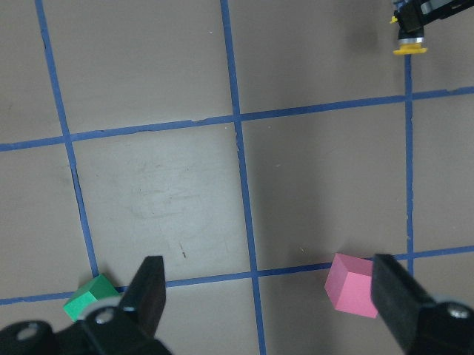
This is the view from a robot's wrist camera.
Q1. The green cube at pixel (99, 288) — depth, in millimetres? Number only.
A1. 492

